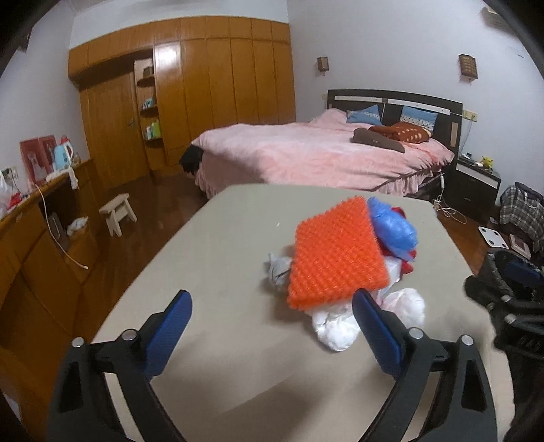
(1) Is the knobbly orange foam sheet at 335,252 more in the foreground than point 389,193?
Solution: Yes.
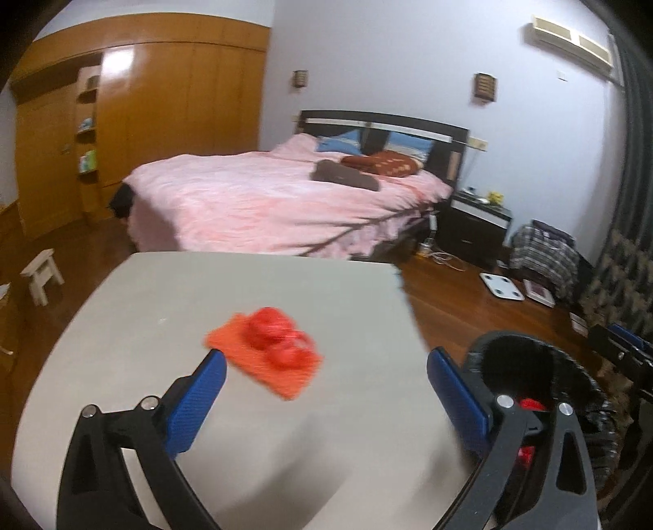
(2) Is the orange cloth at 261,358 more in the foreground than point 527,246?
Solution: Yes.
